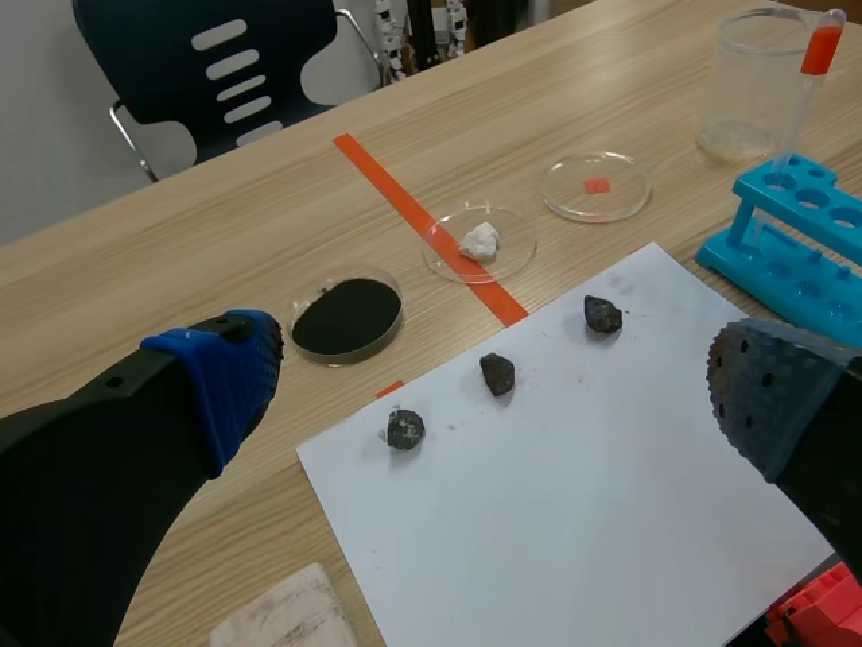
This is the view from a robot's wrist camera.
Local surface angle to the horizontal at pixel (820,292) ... 4 deg
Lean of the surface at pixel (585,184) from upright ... 90 deg
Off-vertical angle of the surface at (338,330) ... 87 deg
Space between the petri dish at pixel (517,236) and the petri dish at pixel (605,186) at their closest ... 2.7 cm
